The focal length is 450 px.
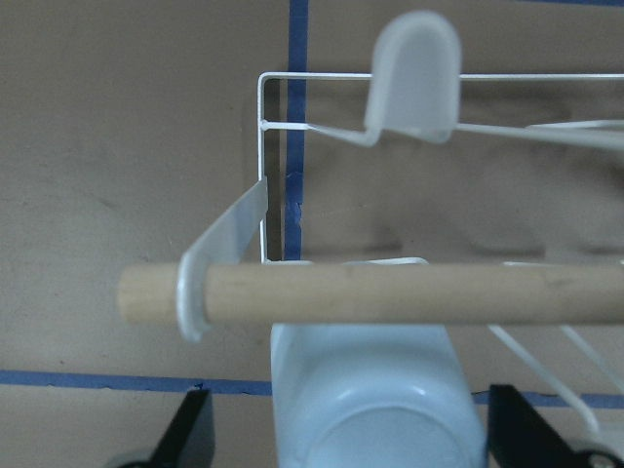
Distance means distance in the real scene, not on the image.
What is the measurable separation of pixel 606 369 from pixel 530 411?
0.677ft

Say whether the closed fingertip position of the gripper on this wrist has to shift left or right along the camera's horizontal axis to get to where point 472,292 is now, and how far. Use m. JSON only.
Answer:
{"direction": "right", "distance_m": 0.021}

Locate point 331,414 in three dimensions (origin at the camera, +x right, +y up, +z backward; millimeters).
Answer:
(5, -46, -116)

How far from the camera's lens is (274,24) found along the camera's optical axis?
0.245 m

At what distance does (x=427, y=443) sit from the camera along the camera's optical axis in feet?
0.382

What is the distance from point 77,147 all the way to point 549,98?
267 mm

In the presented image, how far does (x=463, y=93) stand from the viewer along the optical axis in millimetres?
252

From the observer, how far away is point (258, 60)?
248 millimetres

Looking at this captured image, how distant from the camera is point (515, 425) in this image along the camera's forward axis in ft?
0.411

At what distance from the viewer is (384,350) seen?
0.412 ft

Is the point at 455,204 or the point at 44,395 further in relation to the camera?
the point at 44,395

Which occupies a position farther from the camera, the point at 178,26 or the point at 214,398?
the point at 214,398

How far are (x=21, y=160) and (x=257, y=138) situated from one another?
0.137 meters

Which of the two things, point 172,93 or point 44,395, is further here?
point 44,395

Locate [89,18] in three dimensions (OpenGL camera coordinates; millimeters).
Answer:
(-122, 117, -244)

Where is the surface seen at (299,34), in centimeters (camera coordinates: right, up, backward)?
(-0.8, 10.8, -24.6)

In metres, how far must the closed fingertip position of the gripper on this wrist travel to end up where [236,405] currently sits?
0.154

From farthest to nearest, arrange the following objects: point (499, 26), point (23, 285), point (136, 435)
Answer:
point (136, 435), point (23, 285), point (499, 26)

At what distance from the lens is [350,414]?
0.115 meters

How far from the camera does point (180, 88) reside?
0.251 m

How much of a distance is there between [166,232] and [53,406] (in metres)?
0.140

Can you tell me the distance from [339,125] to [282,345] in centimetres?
13.6

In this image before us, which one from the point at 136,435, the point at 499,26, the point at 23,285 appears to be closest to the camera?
the point at 499,26

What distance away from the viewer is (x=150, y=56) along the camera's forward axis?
24.8cm

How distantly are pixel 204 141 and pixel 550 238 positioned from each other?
0.689 ft

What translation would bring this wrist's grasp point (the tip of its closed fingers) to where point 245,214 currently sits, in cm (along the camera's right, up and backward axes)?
(-4.5, 6.7, -6.1)

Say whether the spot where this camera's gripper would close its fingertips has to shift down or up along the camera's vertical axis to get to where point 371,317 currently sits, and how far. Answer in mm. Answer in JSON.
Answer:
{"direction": "up", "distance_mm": 40}
